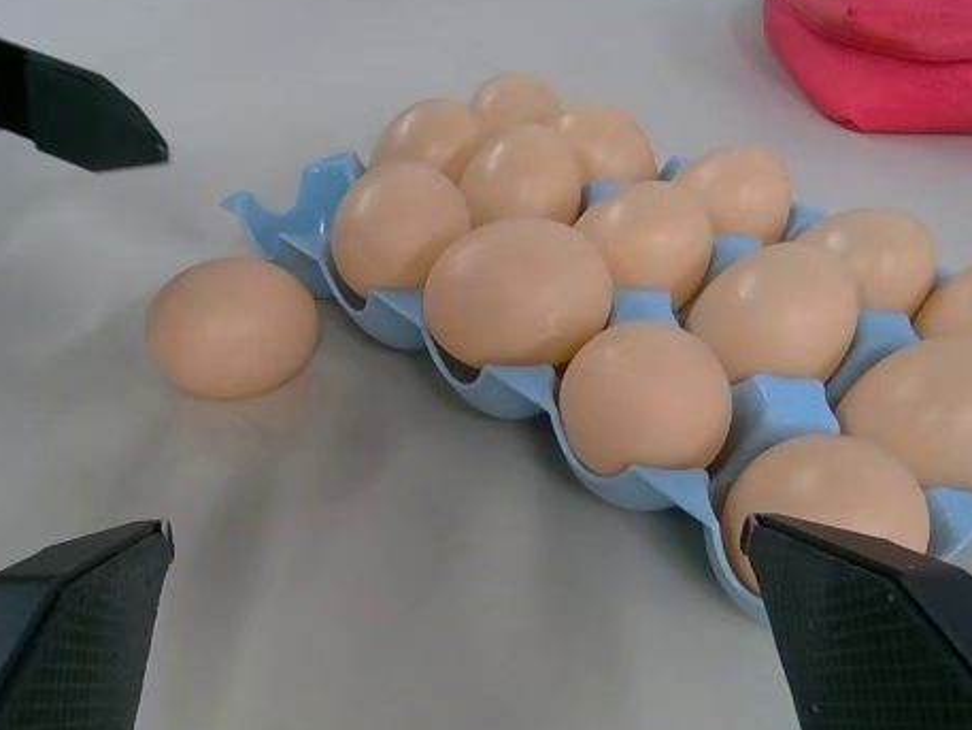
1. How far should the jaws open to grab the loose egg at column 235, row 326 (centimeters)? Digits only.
5.1
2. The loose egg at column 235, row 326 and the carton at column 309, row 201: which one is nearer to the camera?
loose egg
